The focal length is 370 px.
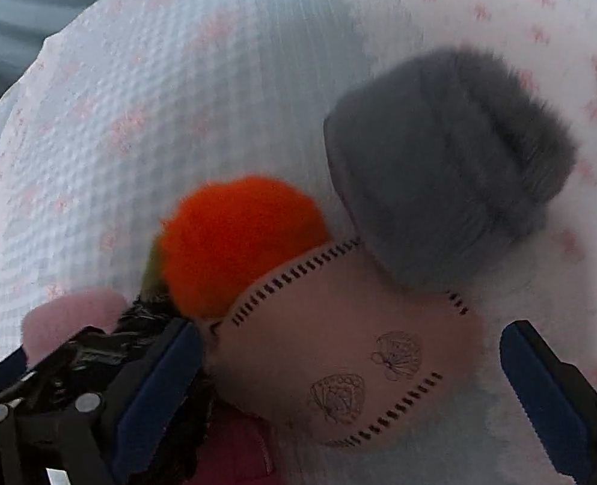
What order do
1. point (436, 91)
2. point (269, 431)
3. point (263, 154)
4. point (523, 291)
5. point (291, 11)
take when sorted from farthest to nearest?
point (291, 11) > point (263, 154) > point (269, 431) > point (523, 291) > point (436, 91)

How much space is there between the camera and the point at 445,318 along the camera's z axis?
127mm

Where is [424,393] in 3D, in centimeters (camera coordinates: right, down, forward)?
(4.3, 5.4, 11.9)

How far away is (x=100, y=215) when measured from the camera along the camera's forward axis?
26.0 centimetres

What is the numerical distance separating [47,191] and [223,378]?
0.308m

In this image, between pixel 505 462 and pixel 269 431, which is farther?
pixel 269 431

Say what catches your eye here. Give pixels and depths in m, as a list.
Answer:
- orange plush (240, 237): 0.152 m
- pink stitched pouch (348, 351): 0.124 m

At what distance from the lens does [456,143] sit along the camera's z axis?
0.356 feet

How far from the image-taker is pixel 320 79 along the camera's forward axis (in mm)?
213

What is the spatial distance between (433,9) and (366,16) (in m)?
0.046

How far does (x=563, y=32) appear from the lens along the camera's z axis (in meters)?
0.152

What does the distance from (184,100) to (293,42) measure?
0.303 ft

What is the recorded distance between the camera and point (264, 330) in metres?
0.132

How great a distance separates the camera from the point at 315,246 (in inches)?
6.00

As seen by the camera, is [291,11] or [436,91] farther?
[291,11]

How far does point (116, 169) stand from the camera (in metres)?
0.269

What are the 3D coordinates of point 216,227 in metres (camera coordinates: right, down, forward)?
(-0.035, -0.006, 0.156)

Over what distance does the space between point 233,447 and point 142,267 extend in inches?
5.25
